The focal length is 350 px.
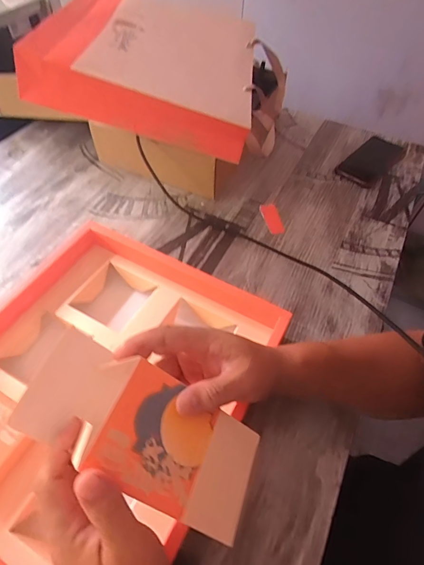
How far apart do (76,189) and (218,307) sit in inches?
14.56

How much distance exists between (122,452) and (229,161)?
467 mm

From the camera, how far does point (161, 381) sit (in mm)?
277

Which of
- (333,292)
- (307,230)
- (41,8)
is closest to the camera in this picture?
(333,292)

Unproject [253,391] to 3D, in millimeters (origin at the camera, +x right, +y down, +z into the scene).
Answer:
(35, 92, 297)

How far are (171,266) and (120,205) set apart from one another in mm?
219

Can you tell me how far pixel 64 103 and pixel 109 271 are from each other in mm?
259

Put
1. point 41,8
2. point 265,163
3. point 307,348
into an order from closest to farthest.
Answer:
point 307,348, point 265,163, point 41,8

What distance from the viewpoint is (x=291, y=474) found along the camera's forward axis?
38.3cm

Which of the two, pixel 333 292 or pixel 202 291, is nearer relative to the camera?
pixel 202 291

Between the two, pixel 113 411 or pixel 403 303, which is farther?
pixel 403 303

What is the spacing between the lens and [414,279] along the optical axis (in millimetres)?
1388

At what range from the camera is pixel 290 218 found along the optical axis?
0.611 metres

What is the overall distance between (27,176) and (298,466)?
2.139 ft

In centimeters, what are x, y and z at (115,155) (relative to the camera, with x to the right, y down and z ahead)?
(-18.2, -23.9, 66.3)

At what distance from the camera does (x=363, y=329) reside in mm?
483

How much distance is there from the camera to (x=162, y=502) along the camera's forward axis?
247mm

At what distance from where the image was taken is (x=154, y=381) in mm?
274

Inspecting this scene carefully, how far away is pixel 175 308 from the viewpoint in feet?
1.578

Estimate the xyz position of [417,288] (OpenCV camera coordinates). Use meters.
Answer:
(0.806, 0.023, 1.379)

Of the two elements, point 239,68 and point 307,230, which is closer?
point 307,230

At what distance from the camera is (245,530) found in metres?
0.353

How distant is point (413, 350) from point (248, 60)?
0.634m
